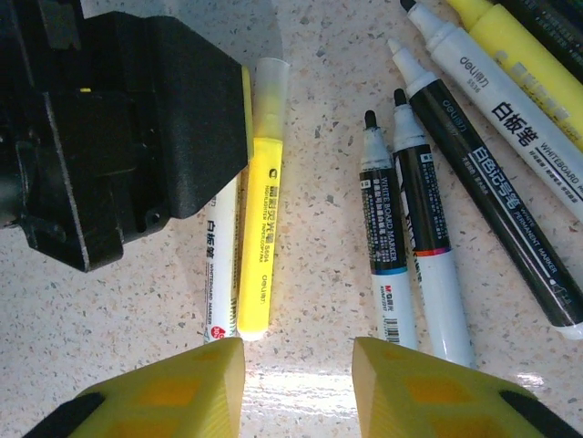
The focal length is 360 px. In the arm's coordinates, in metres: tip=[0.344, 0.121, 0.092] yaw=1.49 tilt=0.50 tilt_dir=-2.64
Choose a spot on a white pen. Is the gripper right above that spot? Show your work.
White pen: pixel (379, 186)
Spot straight below the gripper: (347, 287)
Offset right in the picture ≈ 0.016 m
Offset up in the picture ≈ 0.046 m
Picture right, in the arm's axes = (cos(yaw), sin(yaw)) = (cos(1.49), sin(1.49)) = (0.081, 0.997)
Picture up, in the arm's axes = (-sin(yaw), cos(yaw)) = (-0.997, 0.081)
Move = offset right × picture right + offset up × picture up = 0.016 × (0.081, 0.997) + 0.046 × (-0.997, 0.081) = (-0.045, 0.020) m
Target = tip + move = (0.344, 0.121) + (-0.045, 0.020) = (0.299, 0.141) m
Distance to move = √((-0.045)² + 0.020²) = 0.049 m
Lined up (within 0.02 m)? 0.049 ≥ 0.02, so no
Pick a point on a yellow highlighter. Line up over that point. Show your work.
Yellow highlighter: pixel (270, 84)
Spot straight below the gripper: (347, 287)
Offset right in the picture ≈ -0.032 m
Offset up in the picture ≈ 0.095 m
Picture right, in the arm's axes = (cos(yaw), sin(yaw)) = (cos(1.49), sin(1.49)) = (0.081, 0.997)
Picture up, in the arm's axes = (-sin(yaw), cos(yaw)) = (-0.997, 0.081)
Move = offset right × picture right + offset up × picture up = -0.032 × (0.081, 0.997) + 0.095 × (-0.997, 0.081) = (-0.097, -0.024) m
Target = tip + move = (0.344, 0.121) + (-0.097, -0.024) = (0.247, 0.097) m
Distance to move = √((-0.097)² + (-0.024)²) = 0.100 m
Already lined up (within 0.02 m)? 0.100 ≥ 0.02, so no
